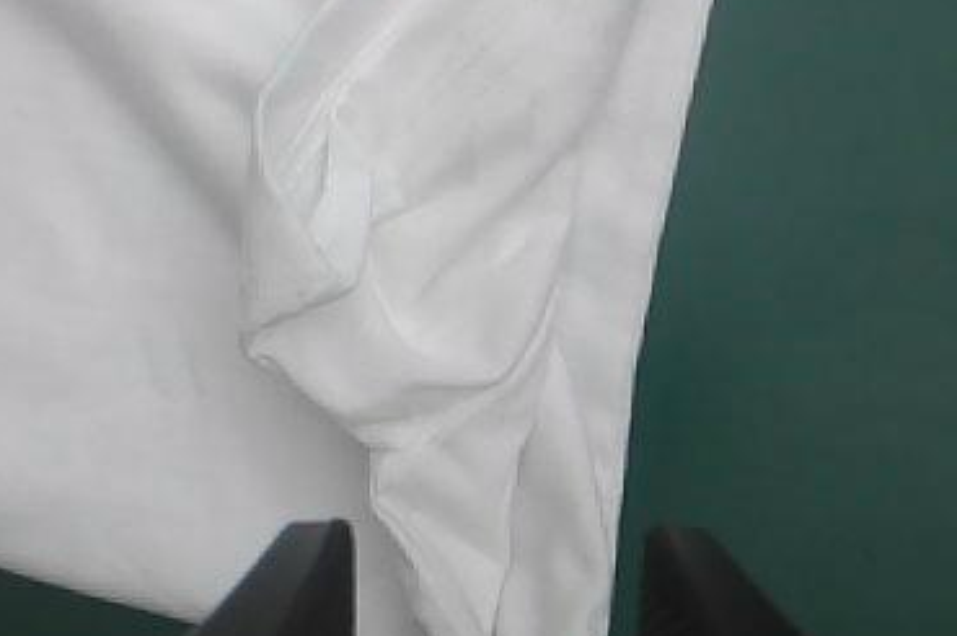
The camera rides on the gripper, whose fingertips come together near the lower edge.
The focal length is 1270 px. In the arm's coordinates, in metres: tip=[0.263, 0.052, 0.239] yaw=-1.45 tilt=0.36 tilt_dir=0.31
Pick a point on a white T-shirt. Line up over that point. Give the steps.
White T-shirt: pixel (112, 63)
Where the gripper would land: (534, 424)
Error right in the picture ≈ -0.094 m
Error up in the picture ≈ 0.077 m
Picture right, in the arm's axes = (cos(yaw), sin(yaw)) = (cos(-1.45), sin(-1.45)) = (0.121, -0.993)
Picture up, in the arm's axes = (-sin(yaw), cos(yaw)) = (0.993, 0.121)
Move = error right × picture right + error up × picture up = -0.094 × (0.121, -0.993) + 0.077 × (0.993, 0.121) = (0.065, 0.103) m
New position = tip + move = (0.263, 0.052) + (0.065, 0.103) = (0.328, 0.155) m
Distance to move = √(0.065² + 0.103²) = 0.122 m
Lined up to begin with (within 0.02 m)? 0.122 ≥ 0.02, so no
